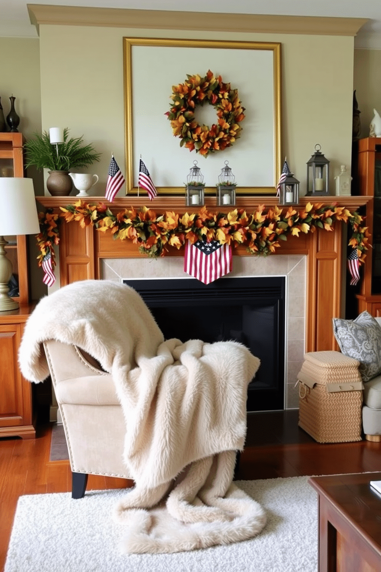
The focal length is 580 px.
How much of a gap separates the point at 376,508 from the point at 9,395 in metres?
2.40

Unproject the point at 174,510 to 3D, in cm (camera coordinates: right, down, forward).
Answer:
(-7, 95, 244)

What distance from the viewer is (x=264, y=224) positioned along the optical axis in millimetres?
3771

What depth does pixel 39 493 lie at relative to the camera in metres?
2.79

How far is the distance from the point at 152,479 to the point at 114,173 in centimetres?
190

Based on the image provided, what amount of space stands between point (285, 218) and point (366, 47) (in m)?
1.58

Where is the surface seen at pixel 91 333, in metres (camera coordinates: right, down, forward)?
(-0.42, 0.21, 2.50)

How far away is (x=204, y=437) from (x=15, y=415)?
151 cm

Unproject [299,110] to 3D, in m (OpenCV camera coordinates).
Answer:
(0.74, -1.19, 3.94)

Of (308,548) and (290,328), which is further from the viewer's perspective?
(290,328)

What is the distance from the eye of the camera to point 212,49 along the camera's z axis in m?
3.80

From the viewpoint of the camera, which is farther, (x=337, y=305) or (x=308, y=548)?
(x=337, y=305)

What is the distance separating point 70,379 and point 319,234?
211 cm

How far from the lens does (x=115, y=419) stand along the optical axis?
2.60 metres

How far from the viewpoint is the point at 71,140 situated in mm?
3604

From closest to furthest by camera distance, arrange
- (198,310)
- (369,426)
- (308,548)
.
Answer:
(308,548), (369,426), (198,310)

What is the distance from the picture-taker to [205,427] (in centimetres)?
252

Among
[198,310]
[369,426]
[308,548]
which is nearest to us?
[308,548]

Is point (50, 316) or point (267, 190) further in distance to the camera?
point (267, 190)

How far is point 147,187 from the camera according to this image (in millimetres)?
3570

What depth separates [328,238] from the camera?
398cm

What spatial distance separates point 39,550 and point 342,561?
1183 mm

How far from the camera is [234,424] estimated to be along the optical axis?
2555mm
